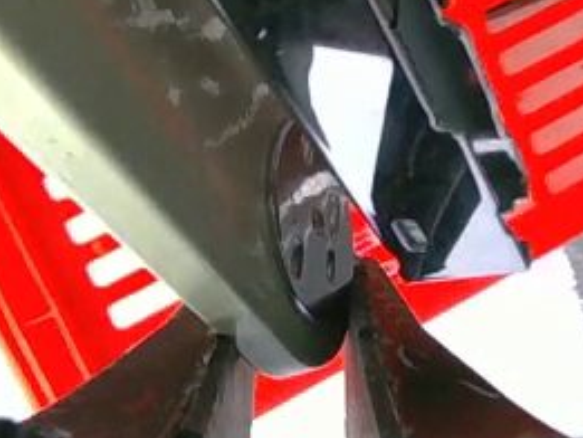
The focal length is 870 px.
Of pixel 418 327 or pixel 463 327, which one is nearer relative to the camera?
pixel 418 327

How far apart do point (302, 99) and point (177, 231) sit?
0.097ft

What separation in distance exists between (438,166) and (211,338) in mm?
45

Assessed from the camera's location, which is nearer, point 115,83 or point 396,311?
point 115,83

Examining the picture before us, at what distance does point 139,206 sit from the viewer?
0.094 m

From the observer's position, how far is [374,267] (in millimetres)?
135

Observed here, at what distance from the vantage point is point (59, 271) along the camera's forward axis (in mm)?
274

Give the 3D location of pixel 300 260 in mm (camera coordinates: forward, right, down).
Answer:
(122, 1, 6)

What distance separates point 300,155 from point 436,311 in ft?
0.610

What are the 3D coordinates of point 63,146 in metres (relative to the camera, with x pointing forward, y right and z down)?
(0.086, -0.023, -0.007)

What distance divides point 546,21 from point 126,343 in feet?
0.557

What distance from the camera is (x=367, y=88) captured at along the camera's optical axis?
4.55 inches

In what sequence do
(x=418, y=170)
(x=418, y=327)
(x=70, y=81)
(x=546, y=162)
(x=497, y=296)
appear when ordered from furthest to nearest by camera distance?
(x=497, y=296), (x=546, y=162), (x=418, y=170), (x=418, y=327), (x=70, y=81)

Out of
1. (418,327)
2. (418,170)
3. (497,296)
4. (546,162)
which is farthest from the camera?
(497,296)

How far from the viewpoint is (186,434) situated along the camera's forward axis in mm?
74

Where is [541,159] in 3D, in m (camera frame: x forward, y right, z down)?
(0.285, 0.083, -0.020)

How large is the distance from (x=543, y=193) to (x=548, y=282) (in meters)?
0.404

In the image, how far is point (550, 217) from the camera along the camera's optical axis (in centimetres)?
29.1

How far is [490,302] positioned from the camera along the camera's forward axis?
0.672m

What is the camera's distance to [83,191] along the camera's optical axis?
0.303ft

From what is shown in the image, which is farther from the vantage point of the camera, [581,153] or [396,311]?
[581,153]

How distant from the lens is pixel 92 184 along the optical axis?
3.60 inches

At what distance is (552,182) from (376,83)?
0.619 ft
